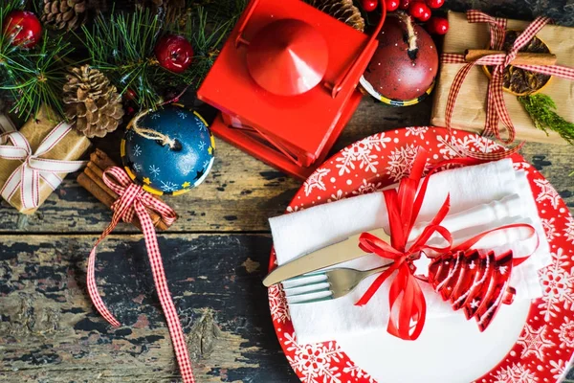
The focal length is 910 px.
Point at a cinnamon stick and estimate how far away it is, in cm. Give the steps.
Position in the image: (104, 191)
Endpoints: (86, 167), (166, 229)
Size in pixels = √((166 − 86)² + (229 − 167)²) = 101 px
Physical size ≈ 8.8 cm
Distance = focal length × physical size ÷ size in pixels = 910 × 8.8 ÷ 101 = 79.3 cm
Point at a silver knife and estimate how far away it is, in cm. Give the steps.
Position in the image: (321, 259)
Endpoints: (263, 281), (386, 234)
Size in pixels = √((386 − 263)² + (281 − 234)²) = 132 px
Physical size ≈ 10.9 cm
Distance = focal length × physical size ÷ size in pixels = 910 × 10.9 ÷ 132 = 75.1 cm
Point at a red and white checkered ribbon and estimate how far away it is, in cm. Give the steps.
Position in the image: (496, 78)
Endpoints: (479, 158), (504, 20)
Size in pixels = √((504 − 479)² + (158 − 20)²) = 140 px
Physical size ≈ 11.6 cm
Distance = focal length × physical size ÷ size in pixels = 910 × 11.6 ÷ 140 = 75.4 cm
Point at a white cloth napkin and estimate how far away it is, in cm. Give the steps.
Position in the image: (374, 216)
Endpoints: (286, 285), (535, 203)
Size in pixels = √((535 − 286)² + (285 − 203)²) = 262 px
Physical size ≈ 21.8 cm
Distance = focal length × physical size ÷ size in pixels = 910 × 21.8 ÷ 262 = 75.7 cm
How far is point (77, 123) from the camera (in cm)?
75.1
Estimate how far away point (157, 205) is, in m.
0.782
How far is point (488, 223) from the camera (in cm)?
73.9
